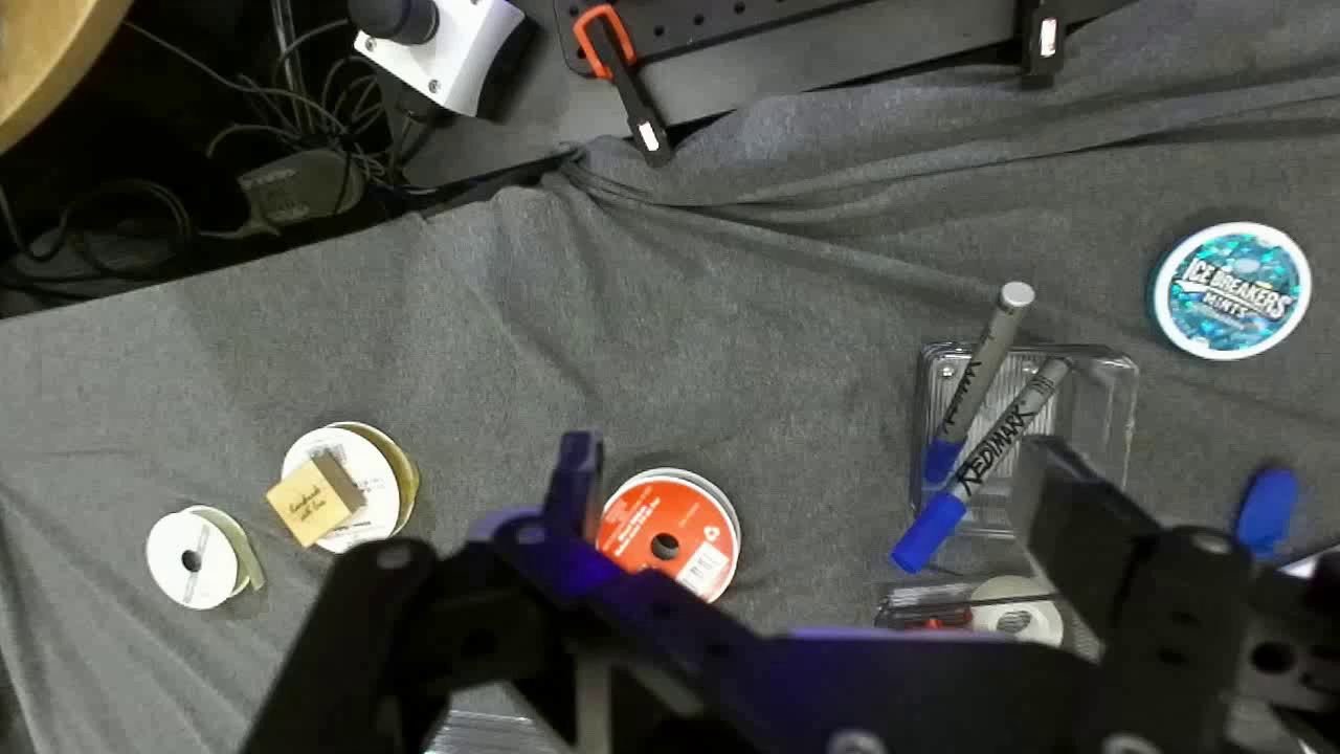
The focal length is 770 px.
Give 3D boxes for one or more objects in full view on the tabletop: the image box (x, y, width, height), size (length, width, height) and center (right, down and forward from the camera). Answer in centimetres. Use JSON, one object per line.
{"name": "round mint container", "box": [1151, 222, 161, 139], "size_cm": [7.9, 7.6, 1.9], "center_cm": [32.7, -5.0, 45.3]}

